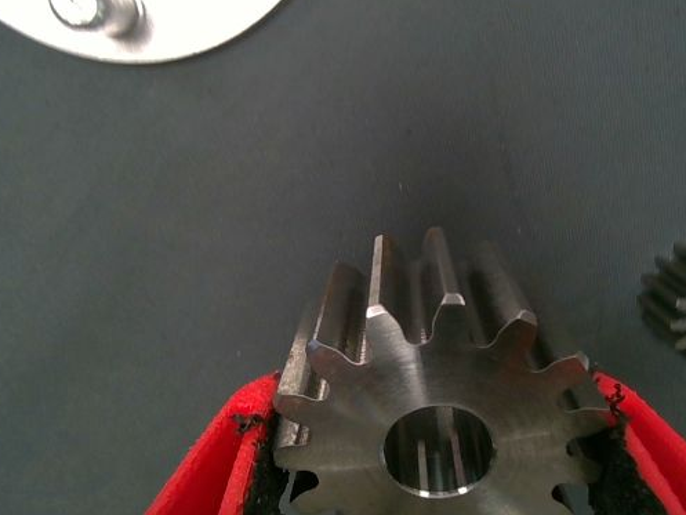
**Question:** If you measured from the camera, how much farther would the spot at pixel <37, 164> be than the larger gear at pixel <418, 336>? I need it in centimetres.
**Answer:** Approximately 11.9 cm.

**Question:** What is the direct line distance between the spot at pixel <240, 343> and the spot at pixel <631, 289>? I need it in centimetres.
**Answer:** Just about 15.2 cm.

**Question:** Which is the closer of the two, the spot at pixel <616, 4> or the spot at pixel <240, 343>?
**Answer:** The spot at pixel <616, 4> is nearer.

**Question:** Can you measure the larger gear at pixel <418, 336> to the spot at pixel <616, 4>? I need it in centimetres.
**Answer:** Roughly 15.4 cm.

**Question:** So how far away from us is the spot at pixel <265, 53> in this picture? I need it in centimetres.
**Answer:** Depth: 17.4 cm.

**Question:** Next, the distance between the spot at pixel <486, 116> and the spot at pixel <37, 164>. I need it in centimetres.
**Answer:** About 15.8 cm apart.

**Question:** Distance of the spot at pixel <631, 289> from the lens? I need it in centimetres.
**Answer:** The spot at pixel <631, 289> sits about 19.3 cm away.

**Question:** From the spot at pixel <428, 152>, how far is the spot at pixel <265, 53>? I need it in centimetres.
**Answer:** Roughly 6.4 cm.

